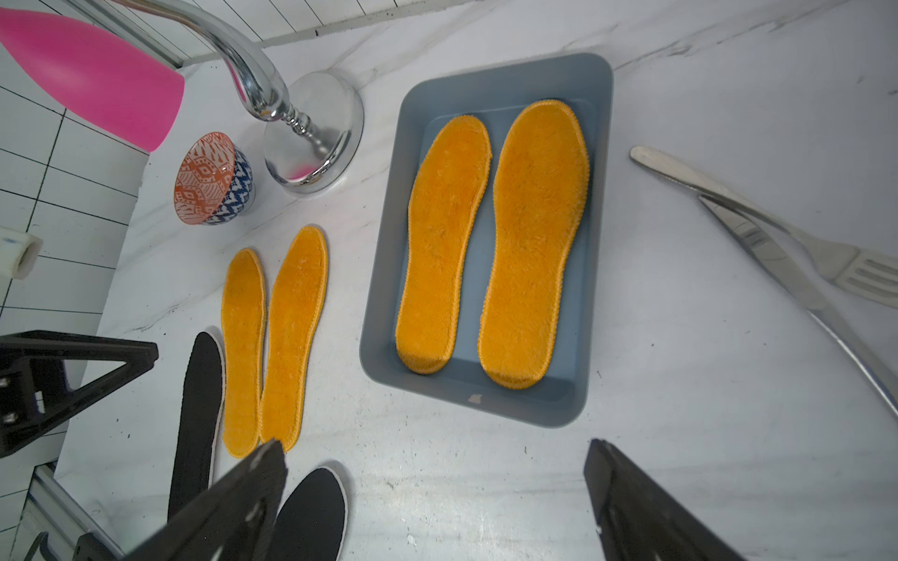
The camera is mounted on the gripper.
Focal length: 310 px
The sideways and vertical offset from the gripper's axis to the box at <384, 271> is 5.3 centimetres left and 4.1 centimetres down.
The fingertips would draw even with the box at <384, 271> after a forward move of 21.4 centimetres.
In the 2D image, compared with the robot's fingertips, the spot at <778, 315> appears higher.
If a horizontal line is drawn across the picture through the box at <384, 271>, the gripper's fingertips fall below it.
